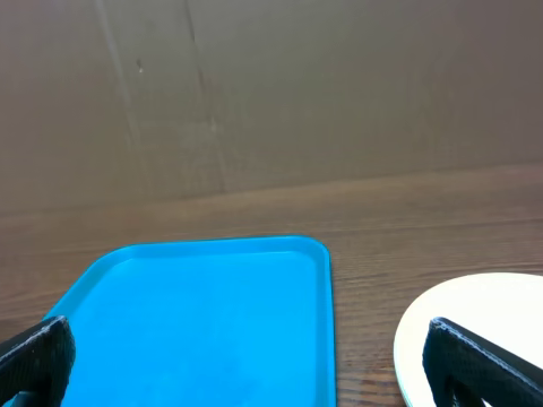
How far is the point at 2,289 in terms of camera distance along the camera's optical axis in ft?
1.53

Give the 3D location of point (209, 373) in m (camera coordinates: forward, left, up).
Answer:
(0.302, 0.051, -0.141)

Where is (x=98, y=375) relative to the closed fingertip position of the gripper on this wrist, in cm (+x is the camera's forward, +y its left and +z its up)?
(21.9, 14.6, -11.8)

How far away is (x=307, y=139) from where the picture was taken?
59.6 cm

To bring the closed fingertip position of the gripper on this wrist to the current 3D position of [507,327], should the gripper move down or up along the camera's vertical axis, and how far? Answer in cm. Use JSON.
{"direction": "down", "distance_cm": 6.3}

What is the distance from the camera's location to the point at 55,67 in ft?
1.93

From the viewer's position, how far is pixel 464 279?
1.038 feet

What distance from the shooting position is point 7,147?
0.66m

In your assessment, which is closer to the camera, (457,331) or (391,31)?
(457,331)

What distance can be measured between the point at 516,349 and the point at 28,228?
0.72 metres

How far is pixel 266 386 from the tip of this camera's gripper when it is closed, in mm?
219

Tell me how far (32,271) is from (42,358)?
1.689 ft

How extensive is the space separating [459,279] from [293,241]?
0.599 ft

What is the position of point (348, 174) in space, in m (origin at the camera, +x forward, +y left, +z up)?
(0.614, -0.126, 0.048)

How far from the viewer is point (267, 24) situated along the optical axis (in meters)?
0.53

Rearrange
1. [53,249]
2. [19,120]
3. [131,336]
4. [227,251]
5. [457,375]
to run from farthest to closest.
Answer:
[19,120] > [53,249] > [227,251] > [131,336] > [457,375]

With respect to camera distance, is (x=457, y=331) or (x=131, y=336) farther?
(x=131, y=336)

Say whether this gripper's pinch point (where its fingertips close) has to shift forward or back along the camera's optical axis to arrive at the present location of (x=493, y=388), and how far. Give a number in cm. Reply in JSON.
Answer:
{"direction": "back", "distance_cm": 2.2}

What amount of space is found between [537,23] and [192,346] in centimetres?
58.2

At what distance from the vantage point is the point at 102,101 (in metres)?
0.60

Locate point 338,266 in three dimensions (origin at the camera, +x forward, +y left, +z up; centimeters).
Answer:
(41.4, -7.4, -7.0)

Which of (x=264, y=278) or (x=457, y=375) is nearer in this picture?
(x=457, y=375)

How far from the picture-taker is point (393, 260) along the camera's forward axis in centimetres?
40.9

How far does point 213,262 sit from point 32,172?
475 mm

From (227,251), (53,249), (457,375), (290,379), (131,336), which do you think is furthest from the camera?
(53,249)

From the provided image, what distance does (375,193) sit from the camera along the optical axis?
55.7cm

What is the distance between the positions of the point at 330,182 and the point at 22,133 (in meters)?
0.57
